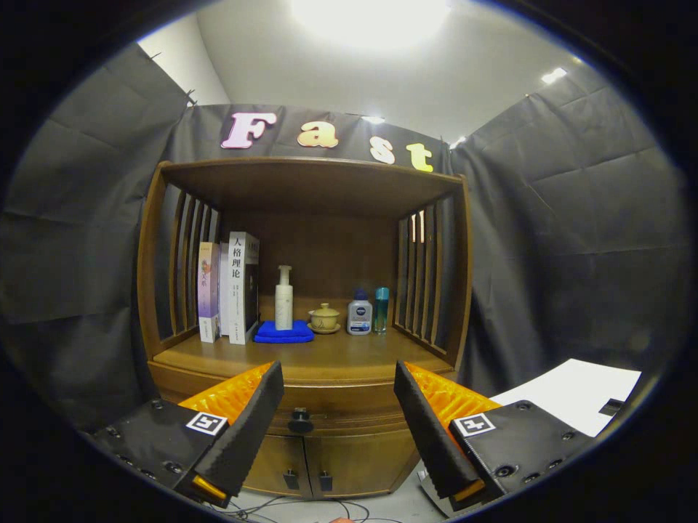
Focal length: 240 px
[request] Is it the saucer seen at (321, 331) or the countertop seen at (340, 356) that's closer to the camera?
[reply] the countertop
[request] Give an estimate of the distance between the saucer seen at (321, 331) and the slim teal bottle seen at (381, 309).
[reply] 16.9 cm
[request] Order the drawer seen at (340, 415) and the slim teal bottle seen at (381, 309) by distance to the camera: which is closest?
[reply] the drawer
[request] Not the pixel distance, the real one: how far is the countertop seen at (340, 356) from the wooden cabinet seen at (166, 240)?
[reply] 82.5 cm
[request] How do the spot at (334, 168) and the white pump bottle seen at (283, 298) compare, which is closer to the camera?
[reply] the spot at (334, 168)
